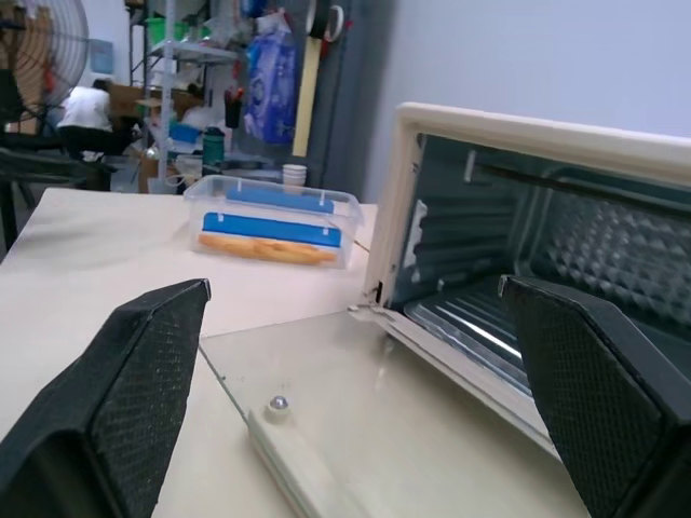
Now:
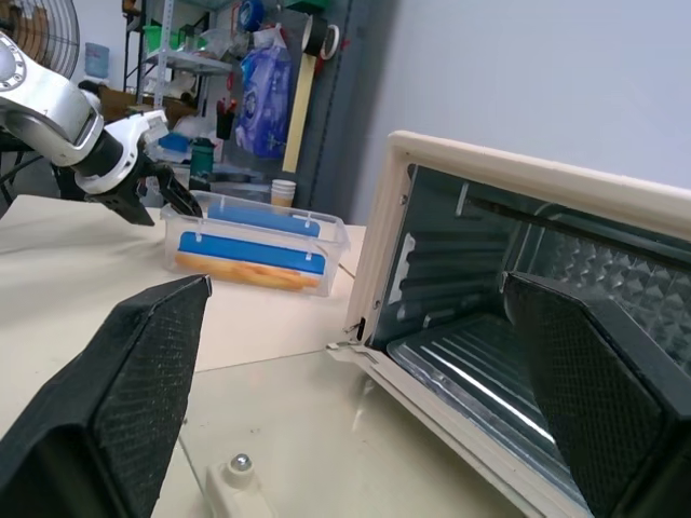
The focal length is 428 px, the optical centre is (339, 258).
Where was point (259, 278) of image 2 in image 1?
[279, 255]
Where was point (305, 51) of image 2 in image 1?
[309, 34]
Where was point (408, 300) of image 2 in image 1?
[422, 264]
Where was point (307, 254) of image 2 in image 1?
[323, 228]
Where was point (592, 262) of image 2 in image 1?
[598, 222]
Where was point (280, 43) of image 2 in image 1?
[284, 28]
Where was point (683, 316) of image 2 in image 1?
[685, 267]
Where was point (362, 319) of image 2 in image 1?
[379, 283]
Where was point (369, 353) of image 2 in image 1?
[388, 313]
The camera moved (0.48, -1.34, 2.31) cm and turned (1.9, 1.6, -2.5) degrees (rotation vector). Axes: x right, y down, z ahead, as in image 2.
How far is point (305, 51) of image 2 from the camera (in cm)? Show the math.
In image 1: (309, 34)
Lens distortion: small
Corrected for the turn = (309, 34) rotated by (-1.9, -1.6, 2.5) degrees = (307, 50)
Disparity in x = 307 - 305 = 2 px, too small to triangulate
Depth ≈ 103.2 cm
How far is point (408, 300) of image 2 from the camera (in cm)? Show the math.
In image 1: (422, 264)
Lens distortion: small
Corrected for the turn = (422, 264) rotated by (-1.9, -1.6, 2.5) degrees = (409, 281)
Disparity in y = 281 - 300 = -19 px
Pixels from centre = 281 - 258 = 23 px
Depth = (focal length · move down - pixels from centre · move ahead) / disparity = (428 · (-1.34) - 23 · 2.31) / (-19) = (-573.52 - 53.13) / (-19) = -626.65 / (-19) = 33.0 cm
